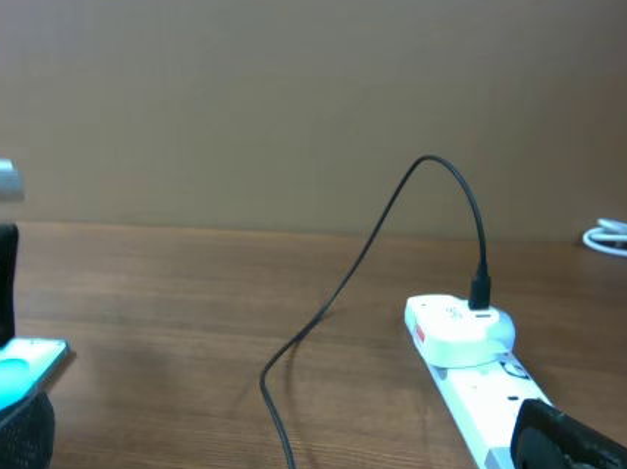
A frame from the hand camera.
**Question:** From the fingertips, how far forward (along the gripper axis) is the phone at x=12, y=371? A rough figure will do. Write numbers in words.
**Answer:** two hundred twenty-nine millimetres

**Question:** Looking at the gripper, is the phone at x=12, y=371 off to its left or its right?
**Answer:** left

